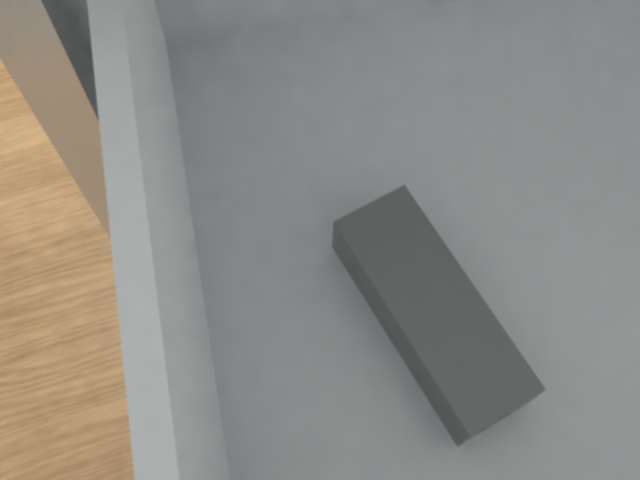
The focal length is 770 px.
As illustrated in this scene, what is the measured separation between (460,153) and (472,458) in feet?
0.372

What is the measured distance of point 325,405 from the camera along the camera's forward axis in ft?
0.846

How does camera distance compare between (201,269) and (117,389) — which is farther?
(117,389)

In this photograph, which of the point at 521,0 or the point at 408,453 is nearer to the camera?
the point at 408,453

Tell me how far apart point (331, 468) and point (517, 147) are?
14.0cm

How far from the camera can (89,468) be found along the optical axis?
1.886 ft

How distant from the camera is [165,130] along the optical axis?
24.1 centimetres

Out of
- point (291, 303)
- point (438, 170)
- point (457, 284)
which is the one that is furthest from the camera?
point (438, 170)

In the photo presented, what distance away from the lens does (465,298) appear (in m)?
0.250

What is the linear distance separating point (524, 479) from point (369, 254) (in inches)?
3.46

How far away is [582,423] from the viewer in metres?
0.256

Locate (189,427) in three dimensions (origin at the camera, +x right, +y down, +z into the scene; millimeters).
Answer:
(-29, 41, 169)

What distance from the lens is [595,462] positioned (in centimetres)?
25.1

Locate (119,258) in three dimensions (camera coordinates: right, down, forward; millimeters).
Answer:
(-41, 4, 158)

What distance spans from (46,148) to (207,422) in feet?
1.749

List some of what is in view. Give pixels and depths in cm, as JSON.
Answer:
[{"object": "block", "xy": [434, 315], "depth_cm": 24.8}]

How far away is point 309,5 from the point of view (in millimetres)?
310

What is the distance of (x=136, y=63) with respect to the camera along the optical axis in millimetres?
193
